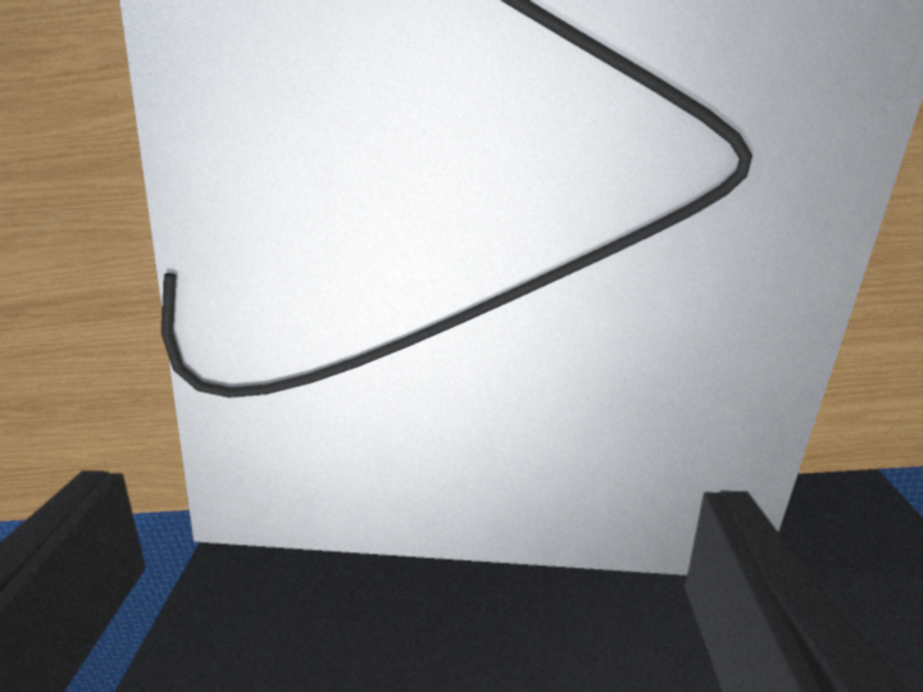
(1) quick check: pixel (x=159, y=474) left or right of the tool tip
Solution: Left.
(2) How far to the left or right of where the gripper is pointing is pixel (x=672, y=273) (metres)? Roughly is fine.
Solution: Right: 0.11 metres.
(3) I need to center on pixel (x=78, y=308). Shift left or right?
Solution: Left.
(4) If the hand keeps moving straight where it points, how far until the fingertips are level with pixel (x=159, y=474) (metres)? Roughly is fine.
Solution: 0.24 metres.
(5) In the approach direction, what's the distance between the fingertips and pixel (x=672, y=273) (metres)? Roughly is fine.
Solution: 0.24 metres.
